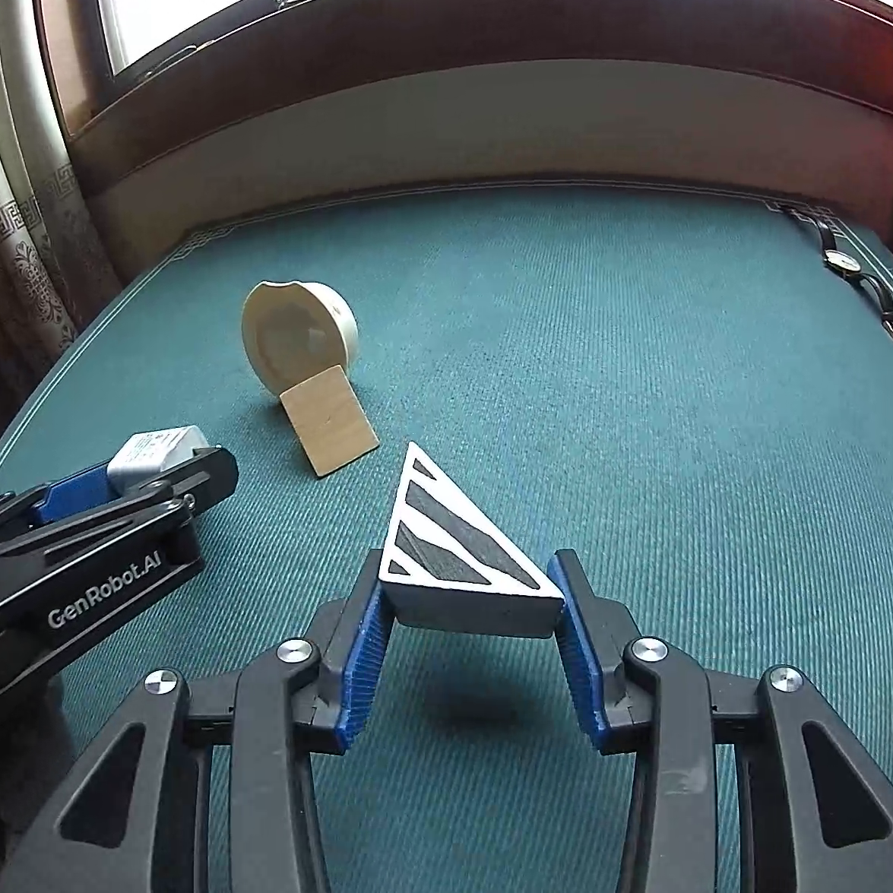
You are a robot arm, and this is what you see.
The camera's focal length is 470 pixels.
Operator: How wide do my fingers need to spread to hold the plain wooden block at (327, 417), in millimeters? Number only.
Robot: 29
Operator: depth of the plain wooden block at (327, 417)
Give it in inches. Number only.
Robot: 7.5
